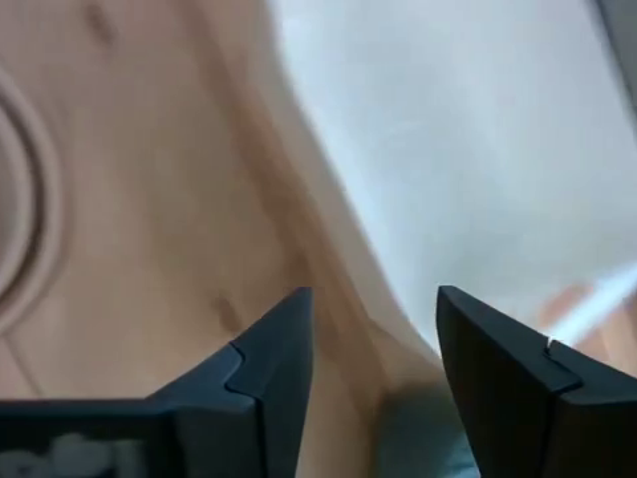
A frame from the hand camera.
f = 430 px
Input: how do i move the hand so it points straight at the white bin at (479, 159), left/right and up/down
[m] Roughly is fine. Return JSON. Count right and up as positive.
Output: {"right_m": 0.07, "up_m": 0.01}
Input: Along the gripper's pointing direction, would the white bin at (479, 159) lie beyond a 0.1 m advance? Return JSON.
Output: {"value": true}
